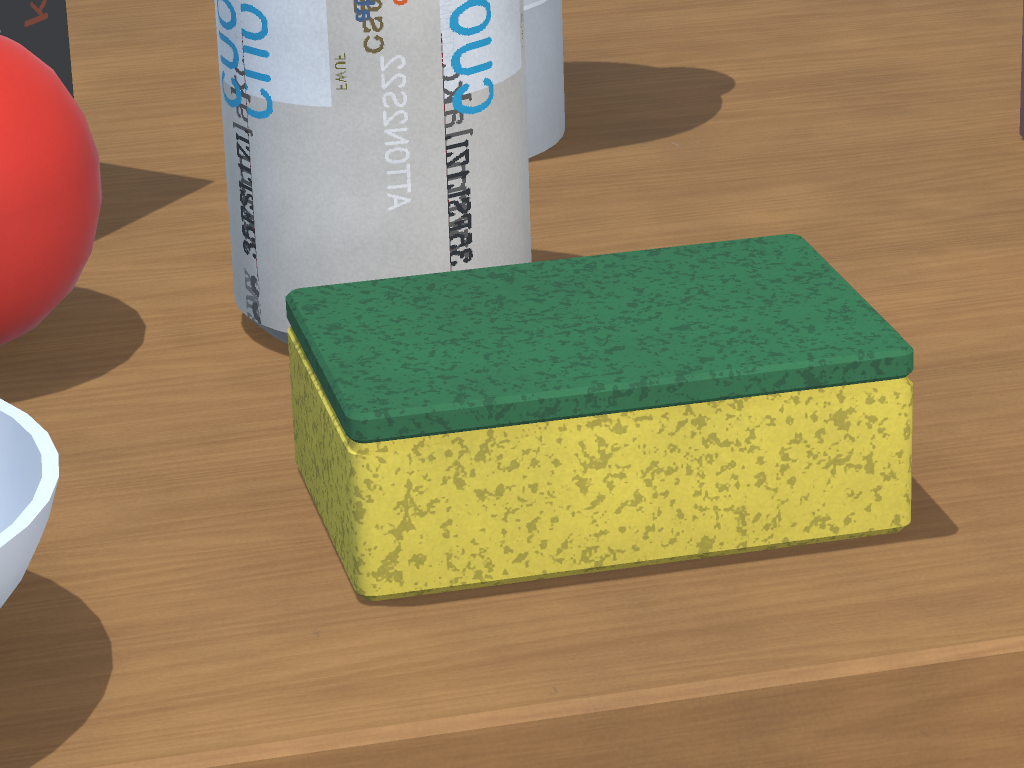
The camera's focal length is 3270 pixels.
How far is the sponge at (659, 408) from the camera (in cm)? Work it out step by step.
True span ≈ 12.6 cm
Edge pixels: (295, 449), (910, 380)
Span in the image = √((910 − 295)² + (449 − 380)²) = 619 px
Distance from the camera = focal length × true span ÷ span in the image = 3270 × 12.6 ÷ 619 = 66.6 cm
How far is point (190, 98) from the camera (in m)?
0.92
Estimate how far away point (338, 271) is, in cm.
71.7
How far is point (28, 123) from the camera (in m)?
0.70
